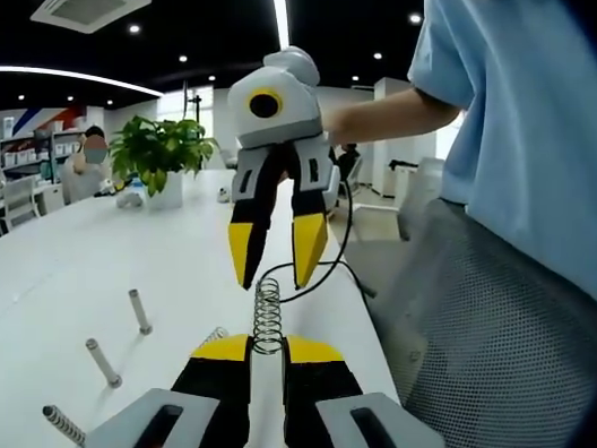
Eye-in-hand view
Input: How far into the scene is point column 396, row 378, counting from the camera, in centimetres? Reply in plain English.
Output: Point column 396, row 378 appears at a camera distance of 21.2 centimetres.
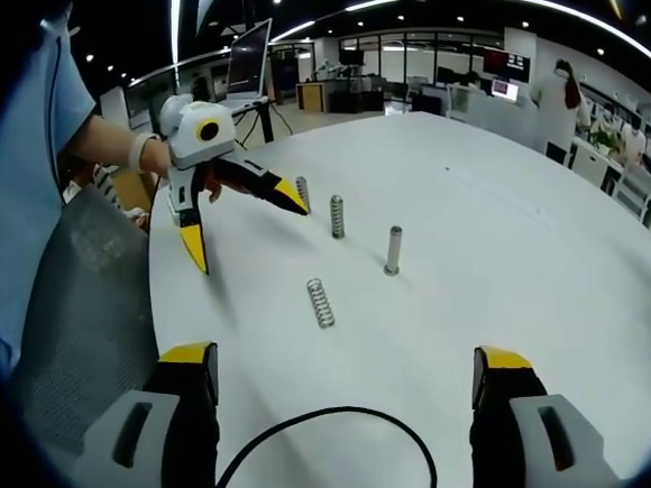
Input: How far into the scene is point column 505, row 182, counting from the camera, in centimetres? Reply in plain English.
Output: Point column 505, row 182 appears at a camera distance of 40.7 centimetres.
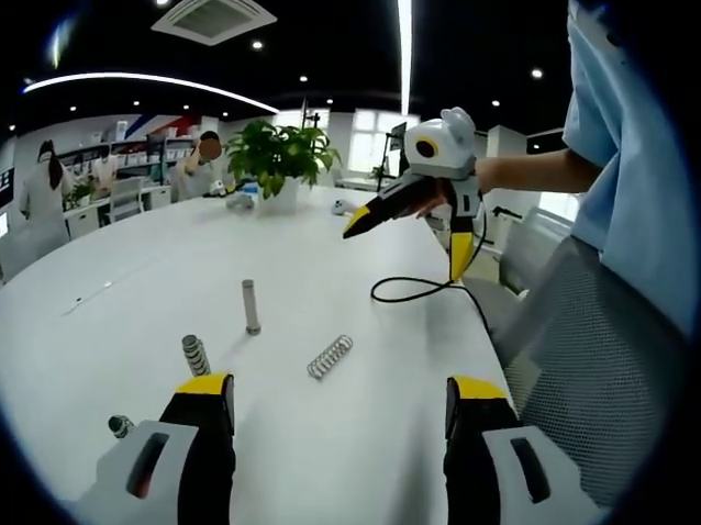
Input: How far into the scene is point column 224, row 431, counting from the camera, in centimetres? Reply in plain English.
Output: Point column 224, row 431 appears at a camera distance of 6.0 centimetres.
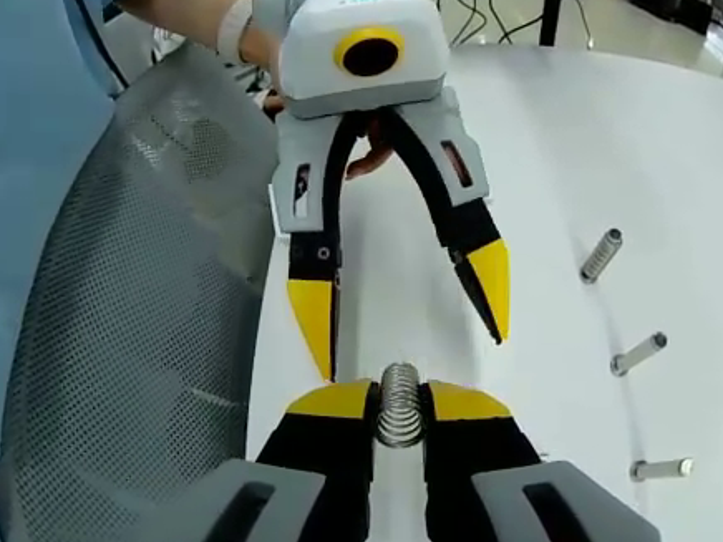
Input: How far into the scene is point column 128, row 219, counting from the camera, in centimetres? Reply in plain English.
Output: Point column 128, row 219 appears at a camera distance of 21.5 centimetres.
